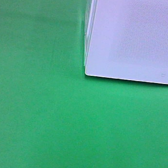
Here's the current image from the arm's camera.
depth of the microwave seen at x=163, y=40 (centimetres): 45.1
the microwave seen at x=163, y=40 horizontal side vs hand: right
Gripper-view vertical move to the microwave seen at x=163, y=40: up
